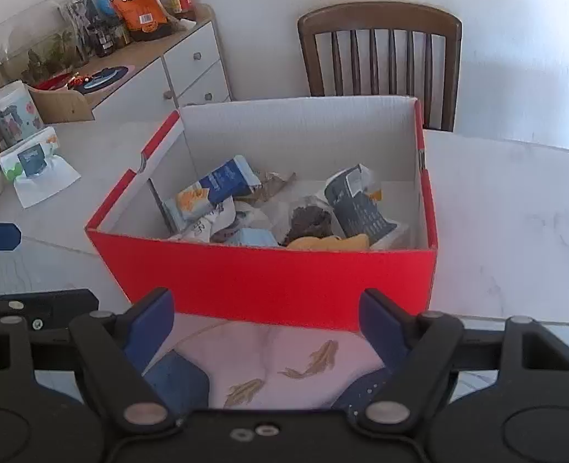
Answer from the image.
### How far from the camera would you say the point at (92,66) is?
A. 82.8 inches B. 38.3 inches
B.

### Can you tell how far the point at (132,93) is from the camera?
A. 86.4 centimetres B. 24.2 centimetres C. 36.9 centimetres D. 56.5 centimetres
A.

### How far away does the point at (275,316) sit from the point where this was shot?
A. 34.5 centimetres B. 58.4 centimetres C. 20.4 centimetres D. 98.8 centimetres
A.

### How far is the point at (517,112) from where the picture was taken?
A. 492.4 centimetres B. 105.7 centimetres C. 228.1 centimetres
B.

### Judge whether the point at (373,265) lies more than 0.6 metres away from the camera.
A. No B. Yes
A.

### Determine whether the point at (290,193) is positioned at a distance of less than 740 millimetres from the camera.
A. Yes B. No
A.

